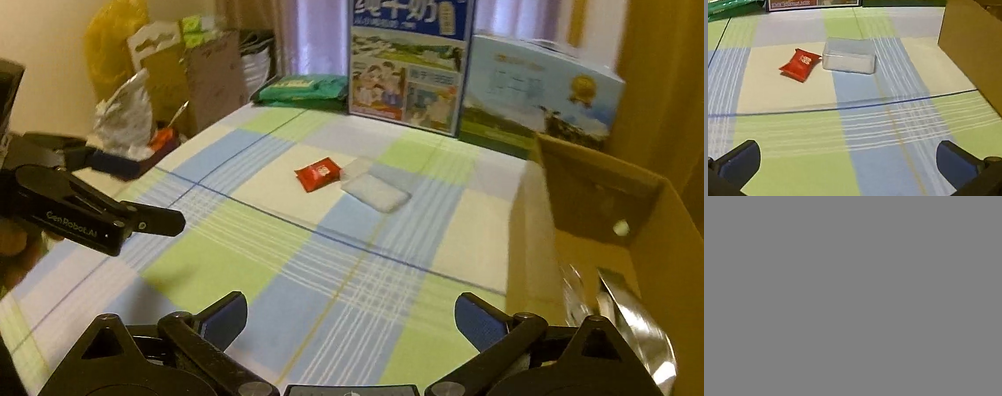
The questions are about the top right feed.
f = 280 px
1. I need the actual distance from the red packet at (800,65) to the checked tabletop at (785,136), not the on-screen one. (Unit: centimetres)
13.2 centimetres
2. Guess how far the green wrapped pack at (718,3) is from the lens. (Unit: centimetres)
54.9 centimetres
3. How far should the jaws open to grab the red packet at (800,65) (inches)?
1.6 inches
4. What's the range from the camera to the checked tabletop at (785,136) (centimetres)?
34.0 centimetres
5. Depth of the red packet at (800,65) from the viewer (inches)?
17.1 inches
